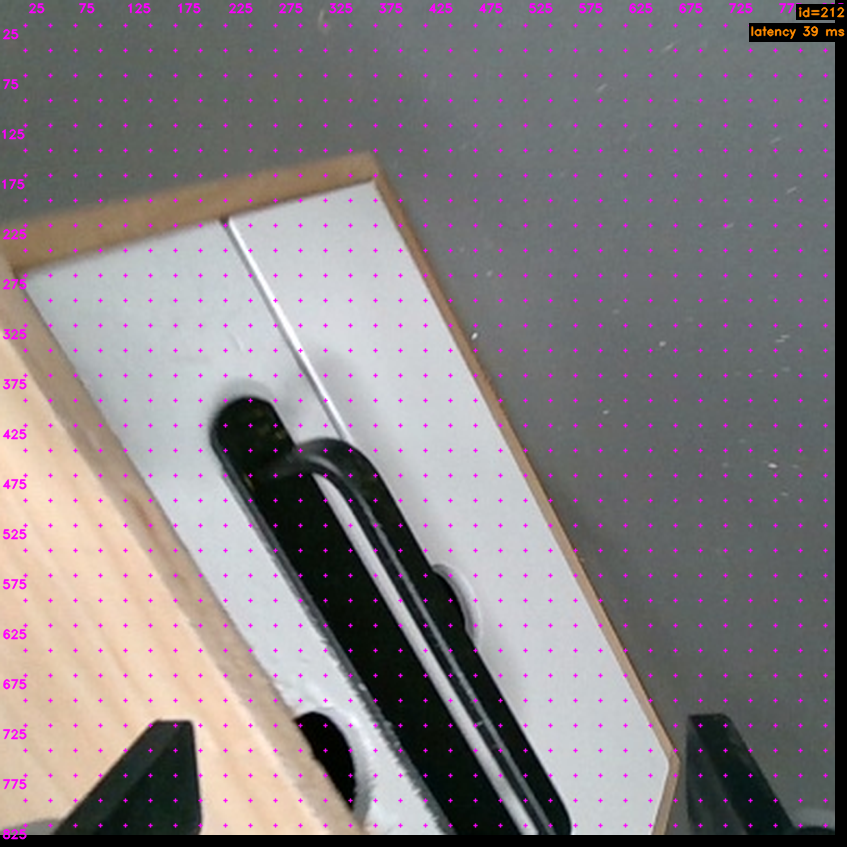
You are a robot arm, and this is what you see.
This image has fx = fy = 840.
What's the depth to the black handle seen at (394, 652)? I'd estimate 0.256 metres.
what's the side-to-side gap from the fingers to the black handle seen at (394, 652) 0.021 metres left, more or less.
